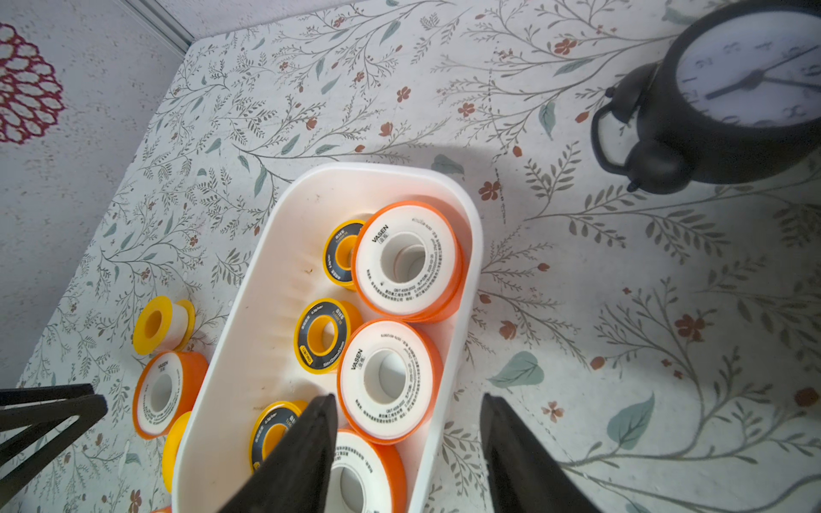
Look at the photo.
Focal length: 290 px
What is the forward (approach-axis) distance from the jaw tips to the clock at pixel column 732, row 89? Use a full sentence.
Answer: The approach-axis offset between the TCP and the clock at pixel column 732, row 89 is 11.9 cm.
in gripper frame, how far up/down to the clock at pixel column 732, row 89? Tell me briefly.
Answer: It's 9.2 cm up in the gripper's frame.
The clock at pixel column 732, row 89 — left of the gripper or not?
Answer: No
